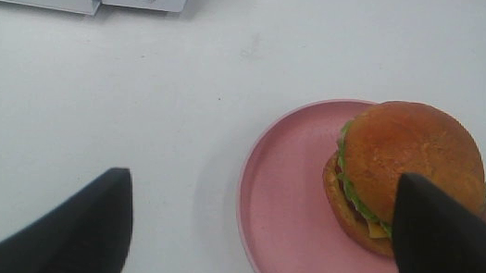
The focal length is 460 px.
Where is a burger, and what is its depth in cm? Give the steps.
Position in the image: (403, 156)
Edge pixels: (331, 205), (471, 137)
Size in pixels = sqrt((471 - 331)**2 + (205 - 137)**2) = 156 px
Real size ~ 11.5 cm
Distance = focal length * real size / size in pixels = 460 * 11.5 / 156 = 33.9 cm
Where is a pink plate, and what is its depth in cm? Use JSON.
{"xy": [282, 233], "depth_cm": 36.4}
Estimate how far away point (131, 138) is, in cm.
42.5
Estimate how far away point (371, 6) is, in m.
0.580
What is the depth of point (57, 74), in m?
0.473
